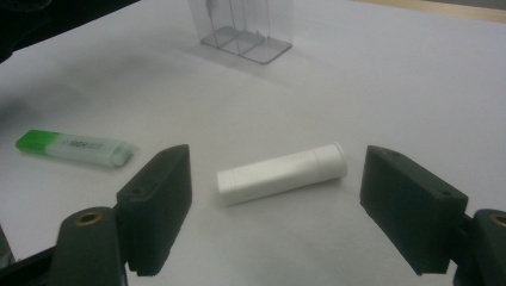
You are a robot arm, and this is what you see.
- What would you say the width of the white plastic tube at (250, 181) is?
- 2 centimeters.
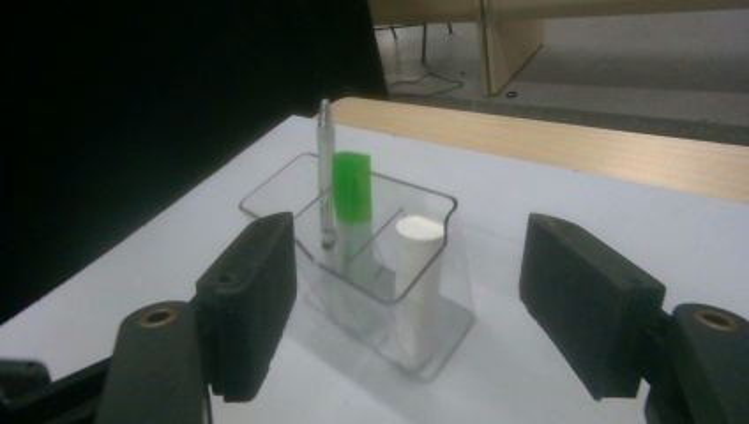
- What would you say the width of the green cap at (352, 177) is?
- 2 centimeters.
